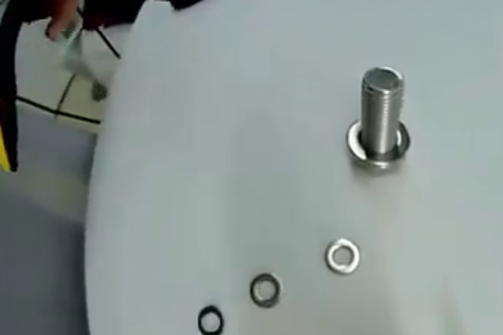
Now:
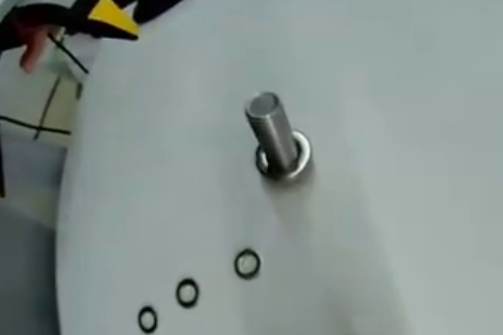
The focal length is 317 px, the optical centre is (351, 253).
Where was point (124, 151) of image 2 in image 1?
[169, 132]
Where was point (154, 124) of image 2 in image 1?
[205, 104]
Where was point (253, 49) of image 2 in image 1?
[315, 35]
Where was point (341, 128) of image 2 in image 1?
[424, 119]
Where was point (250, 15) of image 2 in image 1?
[304, 3]
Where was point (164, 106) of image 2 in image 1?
[217, 86]
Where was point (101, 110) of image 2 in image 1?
[137, 91]
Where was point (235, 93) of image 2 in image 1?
[302, 76]
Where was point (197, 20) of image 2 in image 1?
[243, 4]
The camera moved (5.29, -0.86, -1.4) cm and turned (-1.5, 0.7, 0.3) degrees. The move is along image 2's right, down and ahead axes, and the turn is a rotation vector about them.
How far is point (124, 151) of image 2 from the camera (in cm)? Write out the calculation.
Same point in image 1: (169, 132)
Lens distortion: too large to triangulate
Depth ~ 20.9 cm
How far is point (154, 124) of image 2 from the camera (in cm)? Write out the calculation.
Same point in image 1: (205, 104)
Lens distortion: too large to triangulate
Depth ~ 21.3 cm
